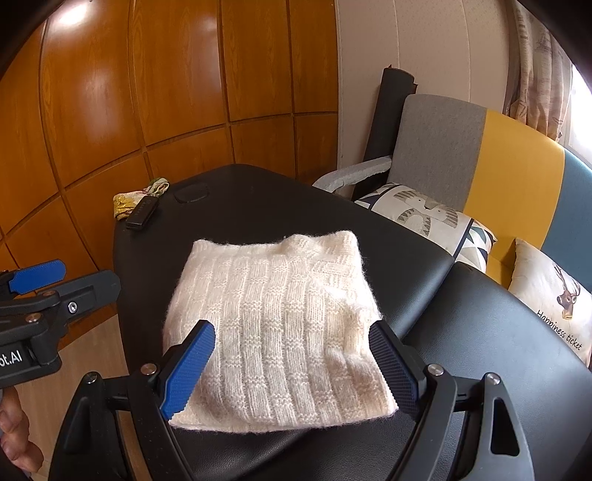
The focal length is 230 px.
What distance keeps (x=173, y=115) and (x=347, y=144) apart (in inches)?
43.50

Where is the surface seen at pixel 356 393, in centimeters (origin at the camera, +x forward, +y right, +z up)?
(15.1, 5.2, -10.7)

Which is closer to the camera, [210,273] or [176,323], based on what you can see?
[176,323]

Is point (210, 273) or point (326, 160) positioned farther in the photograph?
point (326, 160)

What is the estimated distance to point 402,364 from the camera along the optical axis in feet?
0.24

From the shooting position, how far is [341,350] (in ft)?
0.61

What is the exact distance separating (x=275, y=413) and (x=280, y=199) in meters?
0.50

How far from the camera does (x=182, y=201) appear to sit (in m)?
0.63

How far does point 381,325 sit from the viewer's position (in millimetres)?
99

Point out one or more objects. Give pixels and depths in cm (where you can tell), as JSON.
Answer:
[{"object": "cream knitted sweater", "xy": [281, 318], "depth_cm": 20.5}, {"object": "striped sofa", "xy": [510, 177]}]

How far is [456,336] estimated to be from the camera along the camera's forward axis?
239mm

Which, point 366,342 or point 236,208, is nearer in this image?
point 366,342

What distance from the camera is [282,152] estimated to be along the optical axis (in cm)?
116.8

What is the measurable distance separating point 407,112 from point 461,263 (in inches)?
31.24

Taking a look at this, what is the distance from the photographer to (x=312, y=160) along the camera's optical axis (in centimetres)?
134.6

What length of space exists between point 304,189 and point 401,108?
73.4 centimetres

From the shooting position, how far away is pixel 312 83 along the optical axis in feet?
3.38

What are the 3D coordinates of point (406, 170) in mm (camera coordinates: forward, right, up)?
(848, 502, 378)
